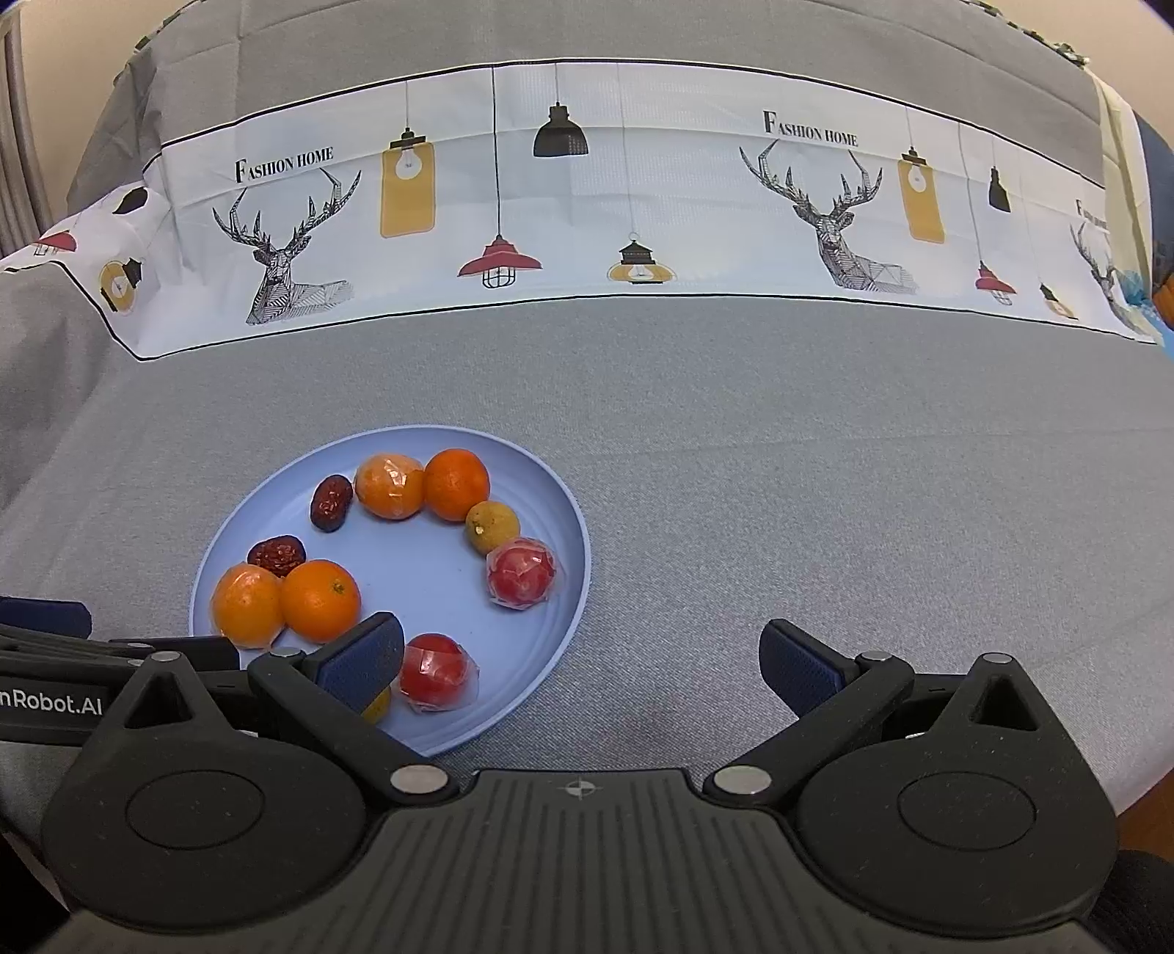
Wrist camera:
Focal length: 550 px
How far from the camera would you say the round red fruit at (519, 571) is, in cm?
Close to 23.2 centimeters.
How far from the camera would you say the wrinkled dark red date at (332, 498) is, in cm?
Close to 27.9 centimeters.
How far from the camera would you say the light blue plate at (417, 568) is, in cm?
Close to 26.5 centimeters.
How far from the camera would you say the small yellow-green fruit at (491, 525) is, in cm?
Close to 25.8 centimeters.
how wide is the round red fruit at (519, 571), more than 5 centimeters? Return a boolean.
false
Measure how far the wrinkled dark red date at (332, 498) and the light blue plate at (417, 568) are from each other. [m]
It comes to 0.066 meters.
